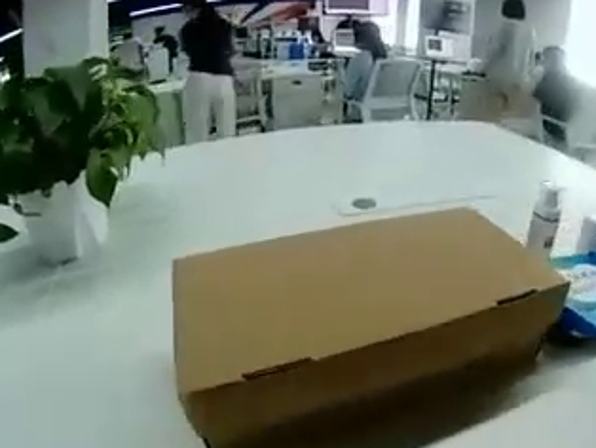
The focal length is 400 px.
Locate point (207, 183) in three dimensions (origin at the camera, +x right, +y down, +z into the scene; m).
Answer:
(-0.180, -0.082, 0.780)

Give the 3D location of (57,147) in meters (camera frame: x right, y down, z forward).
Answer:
(-0.318, -0.108, 0.449)

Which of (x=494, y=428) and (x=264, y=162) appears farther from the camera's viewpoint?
(x=264, y=162)

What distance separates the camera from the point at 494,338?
25.9 cm

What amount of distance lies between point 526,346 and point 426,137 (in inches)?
31.97

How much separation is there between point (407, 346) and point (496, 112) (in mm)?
3490

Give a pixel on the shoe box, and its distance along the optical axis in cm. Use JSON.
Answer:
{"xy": [365, 323], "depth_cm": 24.3}

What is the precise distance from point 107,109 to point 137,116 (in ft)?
0.166

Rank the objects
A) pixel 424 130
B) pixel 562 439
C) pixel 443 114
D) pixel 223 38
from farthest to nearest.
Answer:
1. pixel 443 114
2. pixel 223 38
3. pixel 424 130
4. pixel 562 439

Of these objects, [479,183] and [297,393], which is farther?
[479,183]

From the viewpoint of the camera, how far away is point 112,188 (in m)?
0.482

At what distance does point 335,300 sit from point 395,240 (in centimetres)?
9.6

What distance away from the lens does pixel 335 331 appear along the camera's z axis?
0.789 feet

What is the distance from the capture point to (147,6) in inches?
218.09

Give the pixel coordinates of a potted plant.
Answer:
(50, 156)

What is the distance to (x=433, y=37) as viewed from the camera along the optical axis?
10.803ft

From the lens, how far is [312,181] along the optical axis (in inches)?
29.33

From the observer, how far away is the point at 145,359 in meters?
0.356

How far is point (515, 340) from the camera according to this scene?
26.9cm
